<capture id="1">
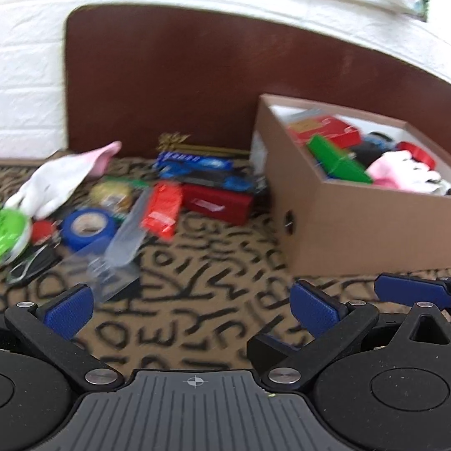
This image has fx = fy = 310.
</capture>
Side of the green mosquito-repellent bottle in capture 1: left.
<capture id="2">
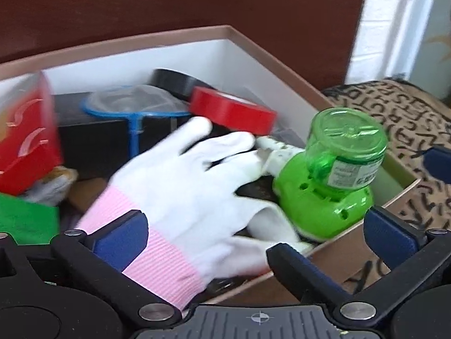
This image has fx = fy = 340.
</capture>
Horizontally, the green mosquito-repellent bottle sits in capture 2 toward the right.
